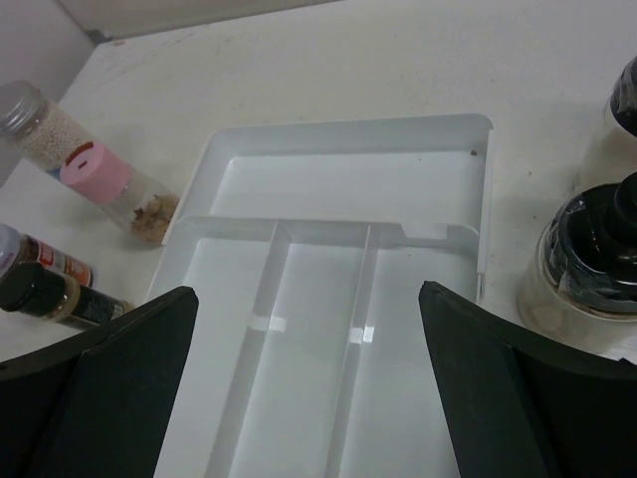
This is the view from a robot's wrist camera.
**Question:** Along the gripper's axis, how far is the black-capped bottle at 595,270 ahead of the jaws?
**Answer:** 1.4 cm

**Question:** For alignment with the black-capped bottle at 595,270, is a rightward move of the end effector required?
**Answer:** yes

